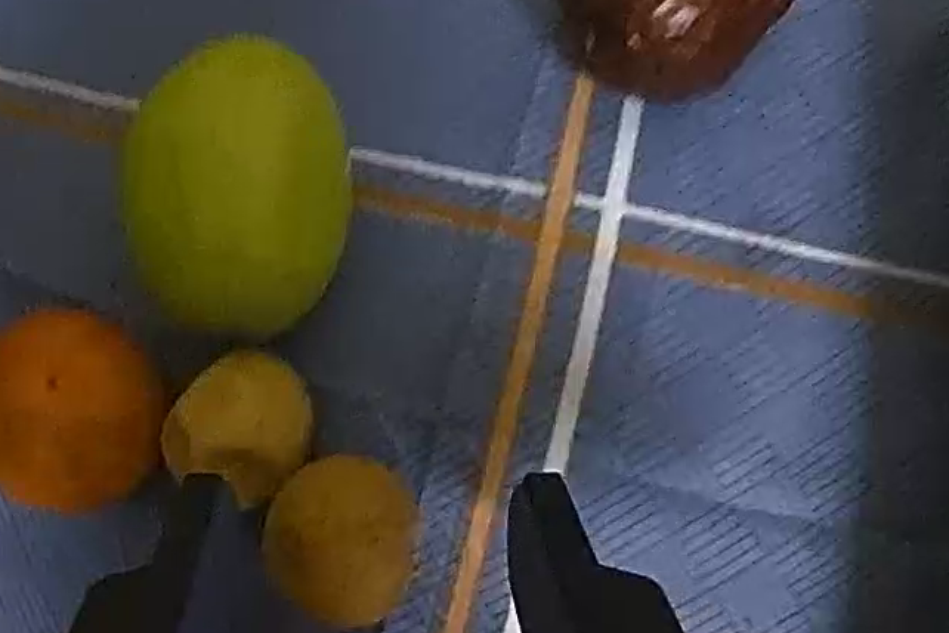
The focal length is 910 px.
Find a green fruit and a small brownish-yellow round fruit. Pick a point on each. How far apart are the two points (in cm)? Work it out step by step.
Green fruit: pixel (232, 154), depth ≈ 13.5 cm
Small brownish-yellow round fruit: pixel (339, 542), depth ≈ 12.8 cm
Difference across the image ≈ 5.9 cm
Depth difference = 13.5 − 12.8 = 0.7 cm
Distance = √(difference across the image² + depth difference²) = √(5.9² + 0.7²) = 5.9 cm
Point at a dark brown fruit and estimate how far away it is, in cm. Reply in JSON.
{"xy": [667, 0], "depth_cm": 13.2}
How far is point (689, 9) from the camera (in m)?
0.132
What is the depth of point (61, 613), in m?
0.153
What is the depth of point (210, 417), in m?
0.138
